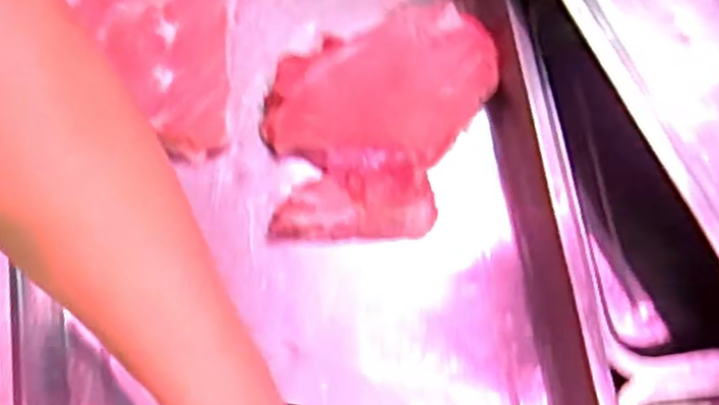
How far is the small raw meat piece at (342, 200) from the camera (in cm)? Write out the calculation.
Edge pixels: (271, 217), (437, 209)
True size ~ 12.2 cm
Size in the image = sqrt((437 - 271)**2 + (217 - 209)**2) = 166 px
Focal length ~ 770 px
Depth = focal length * true size / size in the image = 770 * 12.2 / 166 = 56.6 cm
